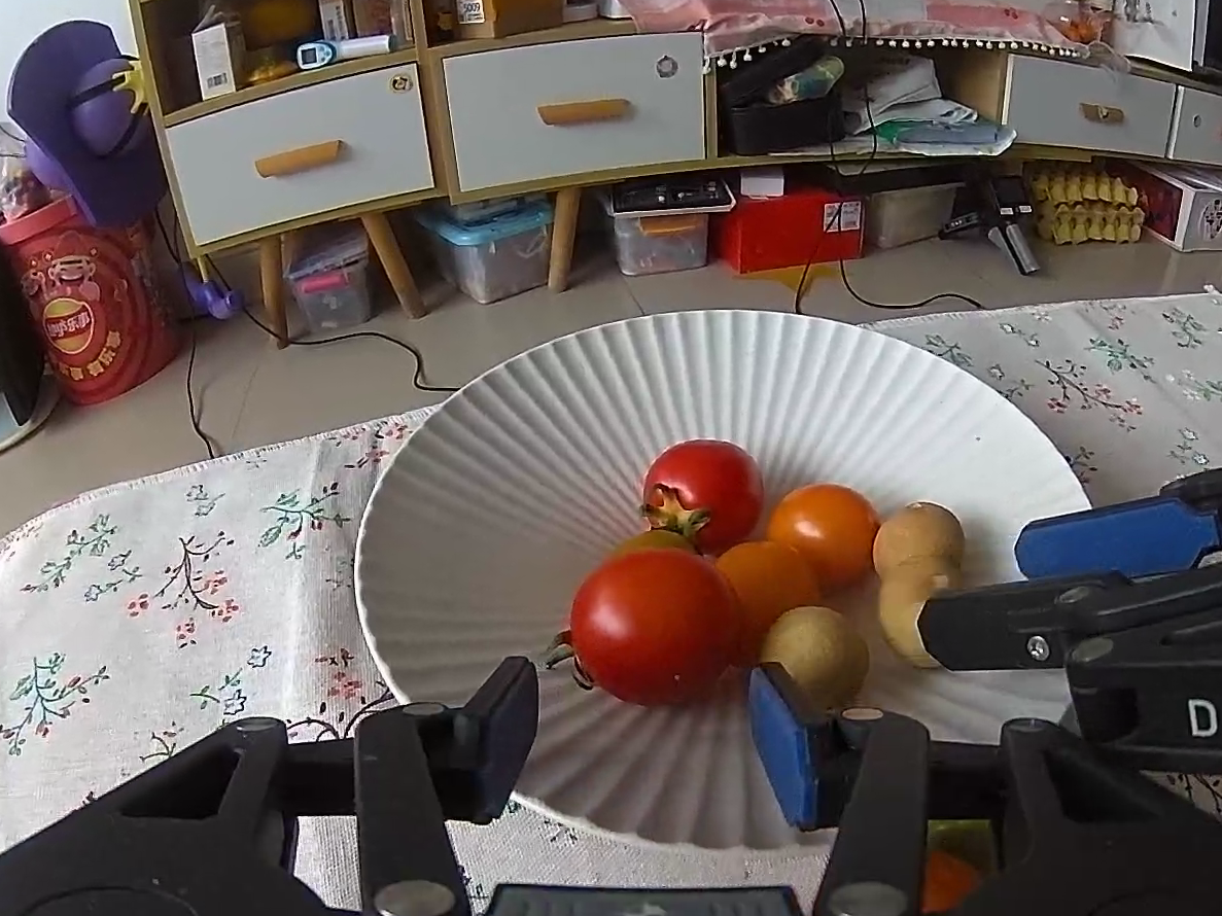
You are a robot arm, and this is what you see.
Query: which is narrower irl: the red tomato seen at column 703, row 487 or the red snack drum seen at column 91, row 291?
Result: The red tomato
Query: To move the white ribbed plate seen at column 509, row 496 onto the spot where the red tomato seen at column 703, row 487 is, which way and how far in camera left/right, up/down and forward/back? Answer in centimeters.
Result: Right by 5.9 centimeters, up by 0.3 centimeters, back by 1.3 centimeters
Query: In the frame, is the red snack drum seen at column 91, row 291 to the right or to the left of the red tomato seen at column 703, row 487?
Result: Left
Query: Camera-relative depth: does the red snack drum seen at column 91, row 291 move closer or farther to get to the red tomato seen at column 703, row 487?
Result: Closer
